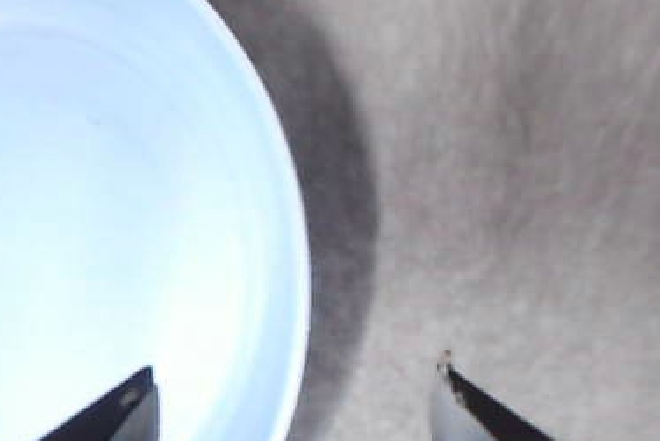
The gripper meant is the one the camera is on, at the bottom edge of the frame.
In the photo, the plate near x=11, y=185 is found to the left of the gripper.
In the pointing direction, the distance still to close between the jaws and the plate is 120 mm.
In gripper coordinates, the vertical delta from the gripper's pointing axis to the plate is 1 mm up.
